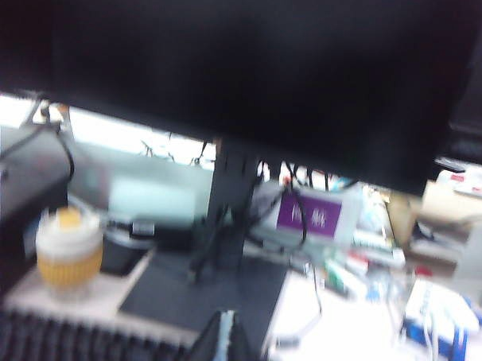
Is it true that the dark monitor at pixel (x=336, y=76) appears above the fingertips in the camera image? Yes.
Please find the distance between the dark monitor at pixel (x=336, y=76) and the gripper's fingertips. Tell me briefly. The dark monitor at pixel (x=336, y=76) lies roughly 14.6 inches from the fingertips.
